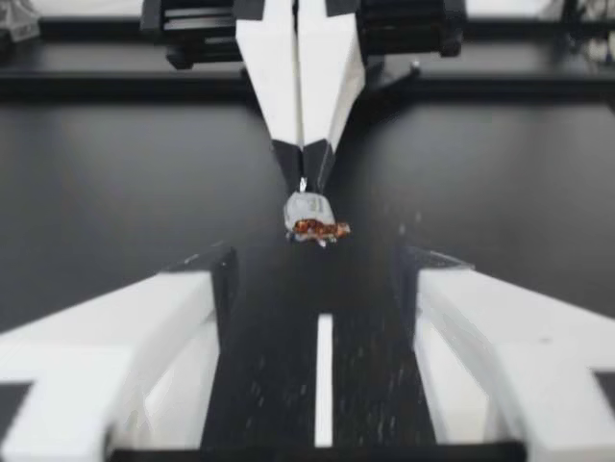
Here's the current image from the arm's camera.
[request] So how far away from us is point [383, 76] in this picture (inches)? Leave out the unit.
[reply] 25.7
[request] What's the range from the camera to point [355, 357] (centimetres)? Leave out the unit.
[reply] 39.5
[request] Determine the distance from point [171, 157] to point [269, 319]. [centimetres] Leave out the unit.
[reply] 23.2
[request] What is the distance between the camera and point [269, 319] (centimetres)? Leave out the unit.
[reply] 42.1
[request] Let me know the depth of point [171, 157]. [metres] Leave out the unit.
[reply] 0.581
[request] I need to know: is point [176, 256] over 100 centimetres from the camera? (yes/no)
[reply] no
